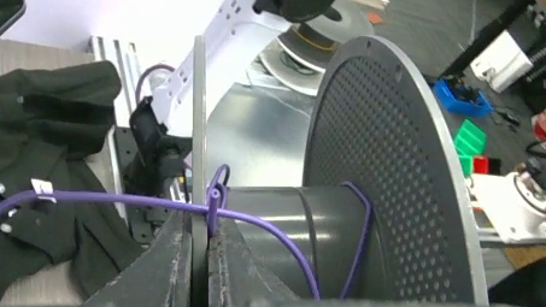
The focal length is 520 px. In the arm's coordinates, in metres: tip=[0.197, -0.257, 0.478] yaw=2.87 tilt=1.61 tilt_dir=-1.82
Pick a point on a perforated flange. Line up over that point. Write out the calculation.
Perforated flange: at (381, 146)
Going straight down, the gripper lands: below the image
Offset right in the image ≈ 0.052 m
Offset up in the image ≈ 0.025 m
Image right, in the arm's axes = (cos(yaw), sin(yaw)) = (cos(2.87), sin(2.87)) = (-0.963, 0.268)
Image up, in the arm's axes = (-sin(yaw), cos(yaw)) = (-0.268, -0.963)
Move = offset right × image right + offset up × image up = 0.052 × (-0.963, 0.268) + 0.025 × (-0.268, -0.963) = (-0.057, -0.010) m
Goal = tip + move = (0.197, -0.257) + (-0.057, -0.010) = (0.140, -0.267) m
Length of the move = √((-0.057)² + (-0.010)²) = 0.058 m
Lined up to begin with (within 0.02 m)? 0.058 ≥ 0.02, so no
